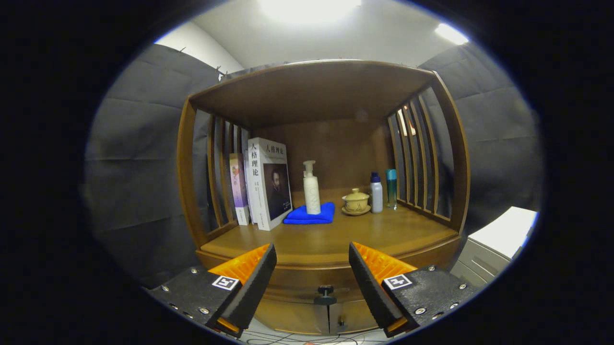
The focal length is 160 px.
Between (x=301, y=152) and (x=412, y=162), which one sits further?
(x=301, y=152)

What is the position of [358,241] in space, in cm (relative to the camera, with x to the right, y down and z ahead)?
(9.2, 14.2, 27.8)

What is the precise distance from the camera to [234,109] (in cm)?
34.3

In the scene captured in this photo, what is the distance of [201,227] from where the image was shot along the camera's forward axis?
273 millimetres

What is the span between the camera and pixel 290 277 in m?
0.210

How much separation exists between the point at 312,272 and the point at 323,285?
3.7 centimetres

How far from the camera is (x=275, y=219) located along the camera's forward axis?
40.9 centimetres

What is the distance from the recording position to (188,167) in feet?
0.839

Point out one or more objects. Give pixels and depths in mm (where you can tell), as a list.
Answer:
- small dark knob [325, 294]
- yellowish lidded cup [356, 201]: 422 mm
- folded blue cloth [309, 219]: 413 mm
- thicker white book [268, 189]: 395 mm
- teal bottle [392, 188]: 444 mm
- wooden countertop [331, 239]: 300 mm

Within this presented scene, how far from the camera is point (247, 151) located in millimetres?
409

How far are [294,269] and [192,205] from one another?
0.251m

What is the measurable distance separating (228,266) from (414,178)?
46.5 cm

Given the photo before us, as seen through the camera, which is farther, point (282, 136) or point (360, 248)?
point (282, 136)

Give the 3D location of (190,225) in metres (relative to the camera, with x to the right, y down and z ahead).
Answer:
(-0.252, 0.112, 0.242)

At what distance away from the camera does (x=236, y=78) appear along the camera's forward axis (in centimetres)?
21.4

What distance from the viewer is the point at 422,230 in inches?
9.95

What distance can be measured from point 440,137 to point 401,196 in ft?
2.581

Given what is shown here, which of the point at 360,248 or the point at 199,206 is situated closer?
the point at 360,248
